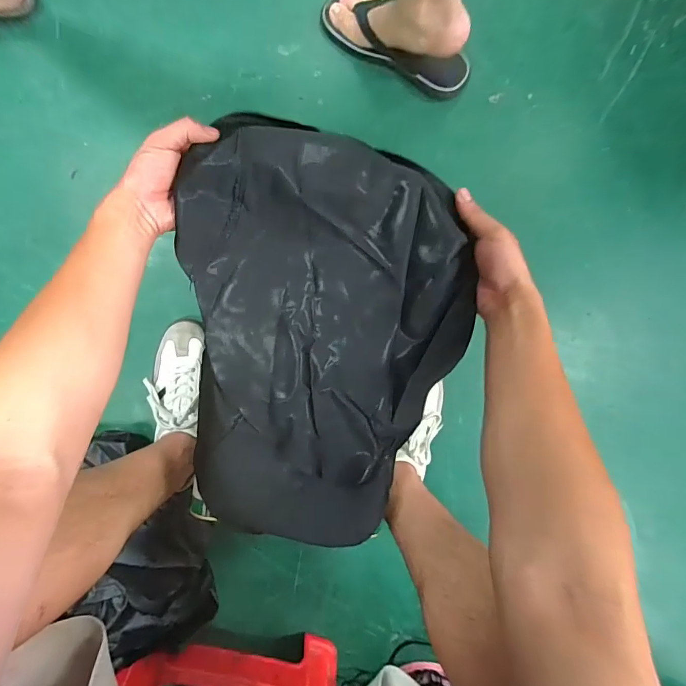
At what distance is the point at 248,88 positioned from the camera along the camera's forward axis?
67.4 cm

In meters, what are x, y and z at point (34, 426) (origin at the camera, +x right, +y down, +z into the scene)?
(-0.212, 0.057, 0.259)

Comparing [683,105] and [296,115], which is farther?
[683,105]

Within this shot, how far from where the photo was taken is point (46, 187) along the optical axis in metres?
0.626

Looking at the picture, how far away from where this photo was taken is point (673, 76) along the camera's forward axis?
2.528 feet

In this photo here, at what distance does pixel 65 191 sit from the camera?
2.083 ft

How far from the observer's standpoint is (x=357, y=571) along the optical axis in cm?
74.2

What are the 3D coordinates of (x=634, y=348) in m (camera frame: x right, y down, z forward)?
(0.541, 0.010, 0.836)

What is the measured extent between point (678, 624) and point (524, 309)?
0.921 m

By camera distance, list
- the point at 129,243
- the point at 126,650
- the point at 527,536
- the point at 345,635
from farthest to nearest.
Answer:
the point at 345,635
the point at 126,650
the point at 129,243
the point at 527,536

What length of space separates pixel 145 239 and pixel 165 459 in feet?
1.019

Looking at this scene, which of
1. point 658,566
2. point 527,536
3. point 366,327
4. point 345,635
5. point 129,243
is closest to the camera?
point 527,536

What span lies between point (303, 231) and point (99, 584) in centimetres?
64.0

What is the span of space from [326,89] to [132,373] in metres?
0.601

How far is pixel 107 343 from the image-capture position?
317mm

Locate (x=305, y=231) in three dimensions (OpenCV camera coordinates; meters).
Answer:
(-0.043, -0.122, 0.441)

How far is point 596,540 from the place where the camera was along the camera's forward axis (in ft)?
1.028

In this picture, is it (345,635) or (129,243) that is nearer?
(129,243)

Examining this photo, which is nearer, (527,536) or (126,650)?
(527,536)

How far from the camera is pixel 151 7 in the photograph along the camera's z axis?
0.641 m

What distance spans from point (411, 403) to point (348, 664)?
1.816 ft

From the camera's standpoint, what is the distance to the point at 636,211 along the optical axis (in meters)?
0.776

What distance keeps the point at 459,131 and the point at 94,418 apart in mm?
730
